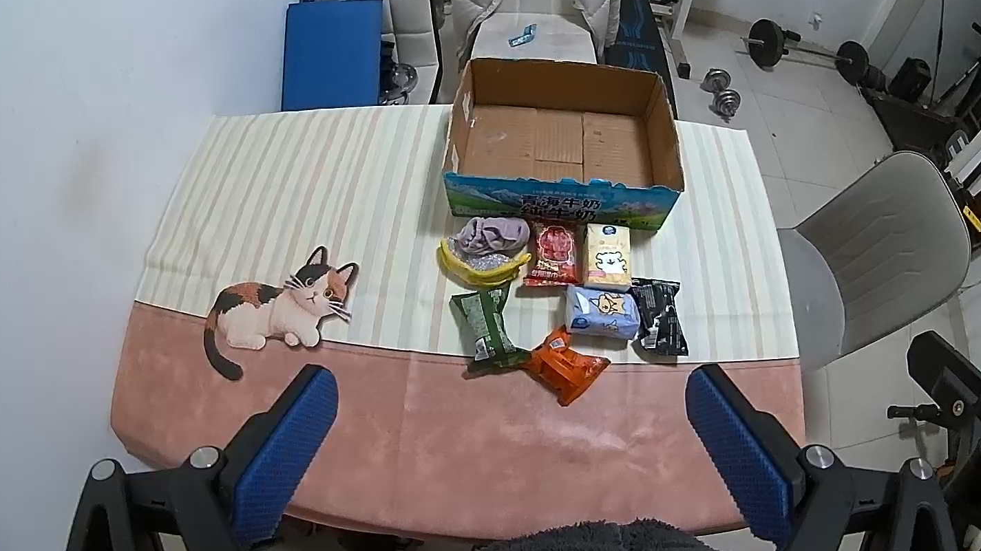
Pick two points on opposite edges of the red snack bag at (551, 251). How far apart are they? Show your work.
Physical size ≈ 8.9 cm
Opposite edges: (551, 223), (551, 285)
Size in the image = 285 - 223 = 62 px
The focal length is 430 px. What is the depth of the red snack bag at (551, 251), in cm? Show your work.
Distance = focal length * physical size / size in the image = 430 * 8.9 / 62 = 61.7 cm
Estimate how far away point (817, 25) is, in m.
1.894
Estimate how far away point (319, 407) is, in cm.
10.6
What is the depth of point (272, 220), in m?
0.624
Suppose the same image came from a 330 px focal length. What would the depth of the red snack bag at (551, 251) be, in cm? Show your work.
Distance = focal length * physical size / size in the image = 330 * 8.9 / 62 = 47.4 cm
